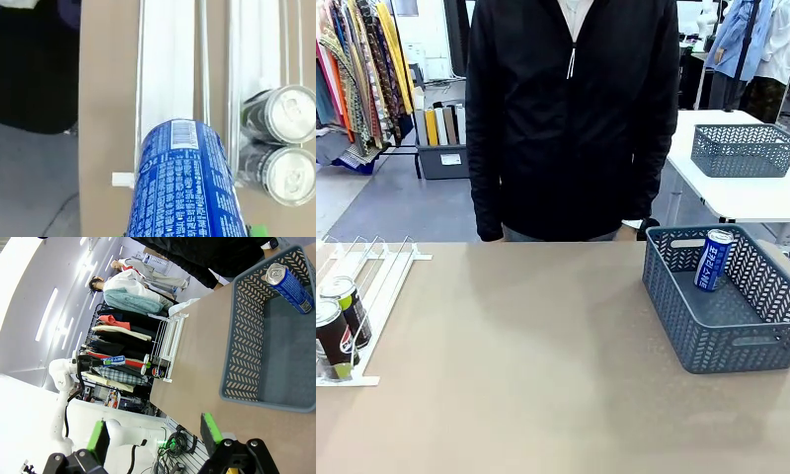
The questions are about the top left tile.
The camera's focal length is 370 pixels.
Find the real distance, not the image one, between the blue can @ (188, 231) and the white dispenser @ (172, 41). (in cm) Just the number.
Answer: 37.4
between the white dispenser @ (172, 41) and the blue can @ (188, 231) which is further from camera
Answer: white dispenser
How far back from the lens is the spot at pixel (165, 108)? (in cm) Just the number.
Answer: 45.9
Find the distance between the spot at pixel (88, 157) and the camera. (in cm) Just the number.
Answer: 46.5
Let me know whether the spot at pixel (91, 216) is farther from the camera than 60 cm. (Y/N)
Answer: N.
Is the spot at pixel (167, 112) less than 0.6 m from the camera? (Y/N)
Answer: Y.
